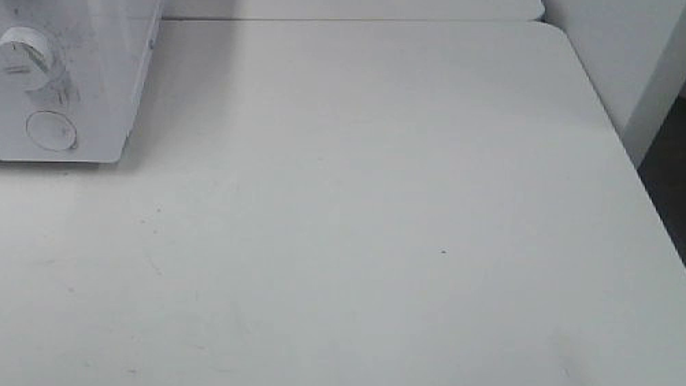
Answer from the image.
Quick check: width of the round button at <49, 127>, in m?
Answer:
It's about 0.035 m across.
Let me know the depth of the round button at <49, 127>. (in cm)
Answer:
The depth is 50.0 cm.
